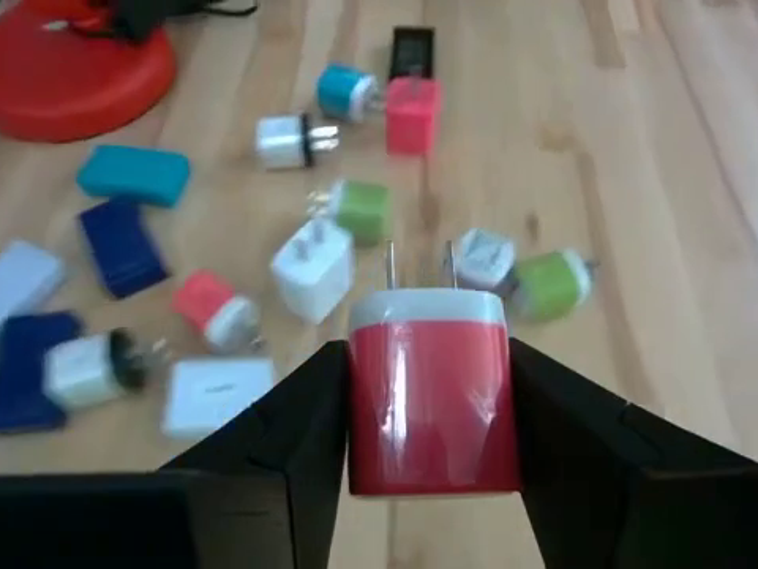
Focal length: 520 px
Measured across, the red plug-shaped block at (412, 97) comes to 1.3 inches.
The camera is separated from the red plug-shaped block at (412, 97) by 13.1 inches.
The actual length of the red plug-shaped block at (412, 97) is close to 2.0 inches.
